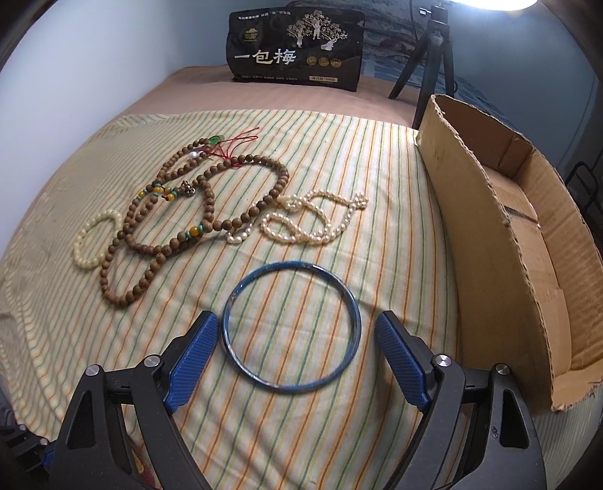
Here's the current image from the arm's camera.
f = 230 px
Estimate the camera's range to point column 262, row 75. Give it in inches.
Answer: 12.4 inches
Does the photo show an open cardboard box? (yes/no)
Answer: yes
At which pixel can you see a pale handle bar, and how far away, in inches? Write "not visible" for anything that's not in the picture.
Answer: not visible
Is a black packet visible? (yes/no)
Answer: yes
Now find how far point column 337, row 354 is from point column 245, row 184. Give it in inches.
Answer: 5.2 inches
